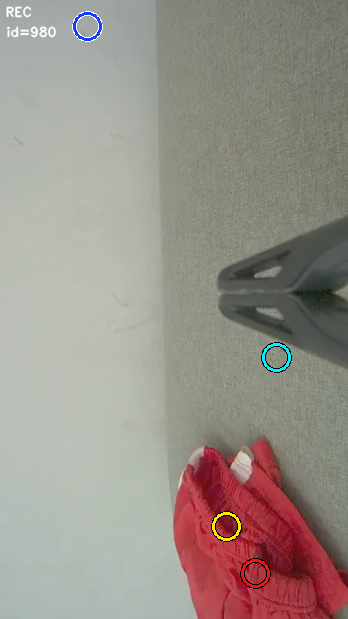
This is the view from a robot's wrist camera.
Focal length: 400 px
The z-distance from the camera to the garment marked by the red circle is 0.258 metres.
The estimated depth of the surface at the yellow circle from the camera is 0.314 metres.
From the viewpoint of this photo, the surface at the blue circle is 0.502 metres away.
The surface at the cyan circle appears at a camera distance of 0.295 metres.
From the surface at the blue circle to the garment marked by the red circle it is 0.613 metres.
